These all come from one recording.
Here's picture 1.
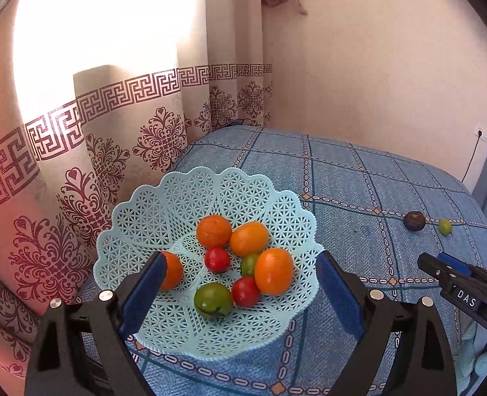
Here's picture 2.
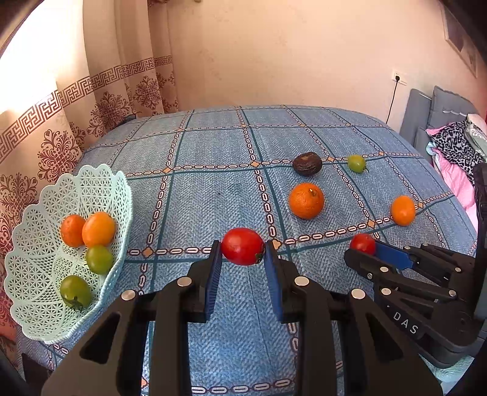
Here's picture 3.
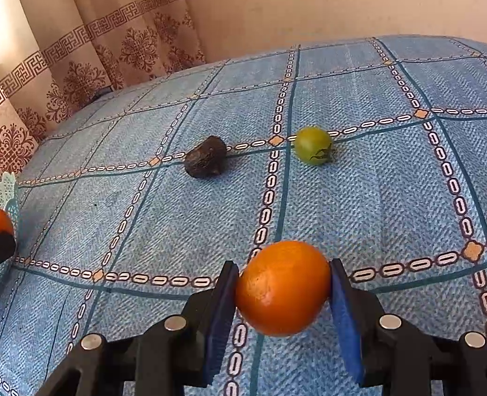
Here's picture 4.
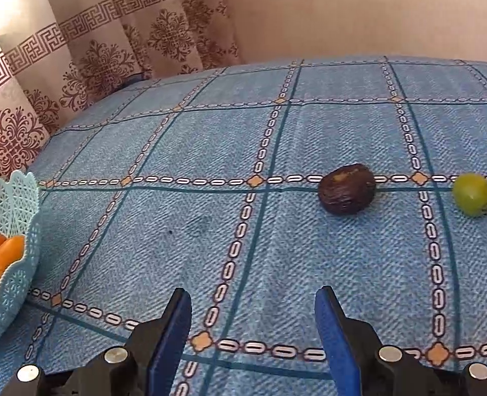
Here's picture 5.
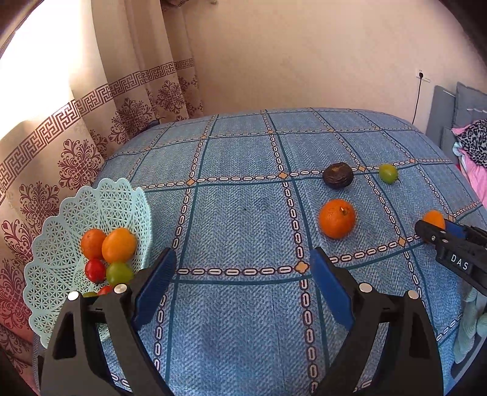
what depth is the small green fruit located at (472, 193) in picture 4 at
0.157 m

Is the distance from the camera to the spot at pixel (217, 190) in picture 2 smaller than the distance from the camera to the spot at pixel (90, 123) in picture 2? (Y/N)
Y

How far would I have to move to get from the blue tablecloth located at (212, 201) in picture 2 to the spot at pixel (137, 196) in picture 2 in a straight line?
0.103 m

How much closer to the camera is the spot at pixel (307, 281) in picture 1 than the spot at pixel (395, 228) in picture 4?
0.028 m

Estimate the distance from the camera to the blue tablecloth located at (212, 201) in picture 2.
0.213 m

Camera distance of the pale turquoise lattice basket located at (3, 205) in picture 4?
0.264 m

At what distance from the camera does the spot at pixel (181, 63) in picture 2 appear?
0.789 m

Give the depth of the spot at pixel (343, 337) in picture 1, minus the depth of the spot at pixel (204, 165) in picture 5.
-0.129 m

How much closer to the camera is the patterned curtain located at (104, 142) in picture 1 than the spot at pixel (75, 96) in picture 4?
0.199 m

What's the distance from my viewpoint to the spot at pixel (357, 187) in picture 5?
0.214 m

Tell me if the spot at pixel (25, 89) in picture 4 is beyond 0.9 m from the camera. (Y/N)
N

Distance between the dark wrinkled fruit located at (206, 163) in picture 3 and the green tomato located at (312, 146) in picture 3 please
0.081 m

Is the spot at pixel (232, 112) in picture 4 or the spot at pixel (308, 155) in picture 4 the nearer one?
the spot at pixel (308, 155) in picture 4

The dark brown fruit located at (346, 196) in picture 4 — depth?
0.180 m

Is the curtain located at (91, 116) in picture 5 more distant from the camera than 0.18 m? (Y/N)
Y

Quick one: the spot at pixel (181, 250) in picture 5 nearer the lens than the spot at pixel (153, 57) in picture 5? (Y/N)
Y

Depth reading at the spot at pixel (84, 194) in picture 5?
0.192 m

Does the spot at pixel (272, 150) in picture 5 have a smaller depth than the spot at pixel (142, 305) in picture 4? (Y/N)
N

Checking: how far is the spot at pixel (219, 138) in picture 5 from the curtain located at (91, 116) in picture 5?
0.347 m

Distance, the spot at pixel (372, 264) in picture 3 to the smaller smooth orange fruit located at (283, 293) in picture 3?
0.066 m

